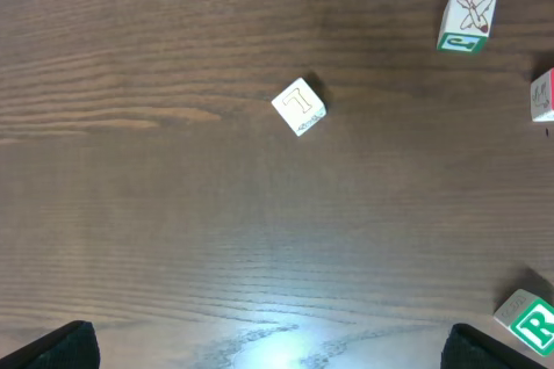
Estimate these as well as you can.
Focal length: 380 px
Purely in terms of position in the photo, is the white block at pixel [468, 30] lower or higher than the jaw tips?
higher

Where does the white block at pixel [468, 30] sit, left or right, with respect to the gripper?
right

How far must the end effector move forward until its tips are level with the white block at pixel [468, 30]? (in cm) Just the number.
22.1

